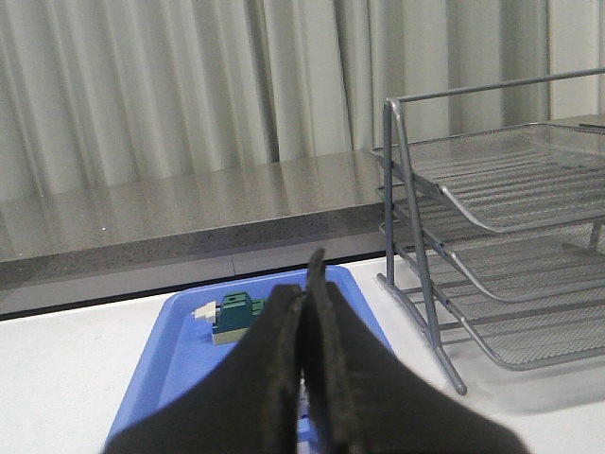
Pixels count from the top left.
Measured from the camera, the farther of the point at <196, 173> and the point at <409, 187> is the point at <196, 173>.
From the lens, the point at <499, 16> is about 121 cm away.
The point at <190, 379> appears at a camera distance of 50 cm.
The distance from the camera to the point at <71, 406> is 48 cm.
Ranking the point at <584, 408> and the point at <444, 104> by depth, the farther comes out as the point at <444, 104>.
